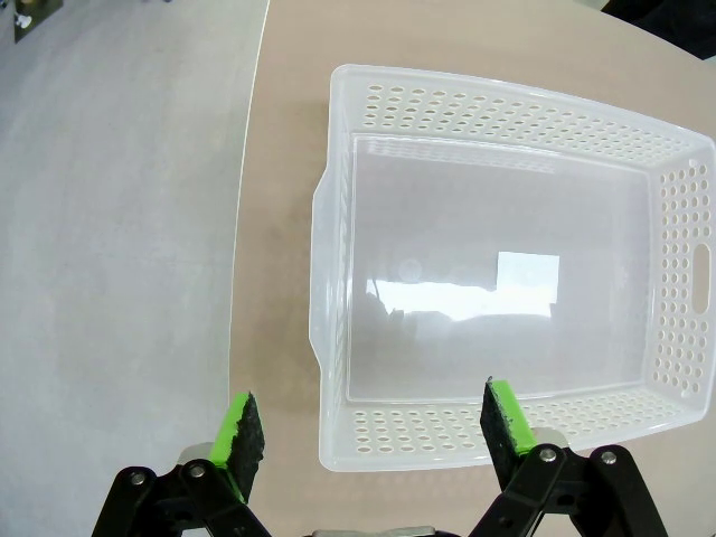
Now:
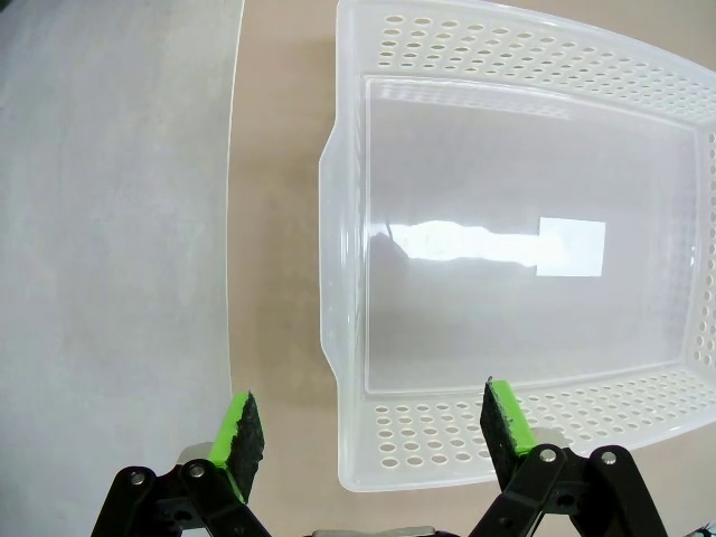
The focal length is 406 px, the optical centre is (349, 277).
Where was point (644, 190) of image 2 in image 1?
[599, 229]
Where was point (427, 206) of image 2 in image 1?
[402, 242]
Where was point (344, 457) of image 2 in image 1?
[326, 439]
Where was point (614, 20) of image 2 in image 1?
[576, 79]
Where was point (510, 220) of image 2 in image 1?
[474, 255]
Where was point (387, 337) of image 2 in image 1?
[367, 352]
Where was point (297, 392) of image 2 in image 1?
[286, 399]
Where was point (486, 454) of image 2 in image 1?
[448, 447]
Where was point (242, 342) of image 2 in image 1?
[241, 353]
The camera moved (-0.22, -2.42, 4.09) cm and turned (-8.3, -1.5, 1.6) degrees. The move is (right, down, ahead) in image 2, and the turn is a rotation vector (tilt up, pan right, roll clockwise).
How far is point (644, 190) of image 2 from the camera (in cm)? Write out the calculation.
Match in image 1: (599, 229)
Lens distortion: too large to triangulate
Estimated depth ≈ 23.8 cm
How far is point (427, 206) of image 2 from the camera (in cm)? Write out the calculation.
Match in image 1: (402, 242)
Lens distortion: small
Without the rotation = (402, 242) rotated by (8.3, 1.5, -1.6) degrees = (412, 180)
Parallax in y = 180 − 206 = -26 px
Pixels from centre = 180 − 277 = -97 px
Depth = (focal length × move down − pixels from centre × move ahead) ÷ parallax = (406 × (-2.42) − (-97) × 4.09) ÷ (-26) = (-982.52 − (-396.73)) ÷ (-26) = -585.79 ÷ (-26) = 22.5 cm
